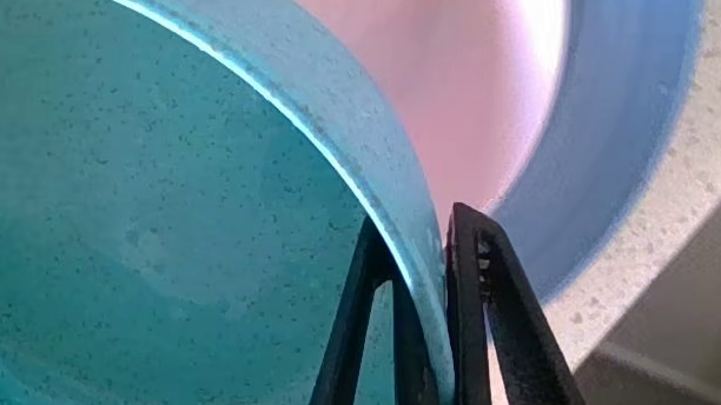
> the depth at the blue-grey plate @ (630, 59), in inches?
Roughly 8 in from the viewpoint.
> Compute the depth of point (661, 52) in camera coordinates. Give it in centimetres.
20 cm from the camera.
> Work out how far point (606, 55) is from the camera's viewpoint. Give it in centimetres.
Point (606, 55) sits about 21 cm away.
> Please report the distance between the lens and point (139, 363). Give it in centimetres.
17 cm or so.
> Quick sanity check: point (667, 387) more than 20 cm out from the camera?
Yes
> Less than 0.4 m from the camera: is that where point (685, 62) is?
Yes
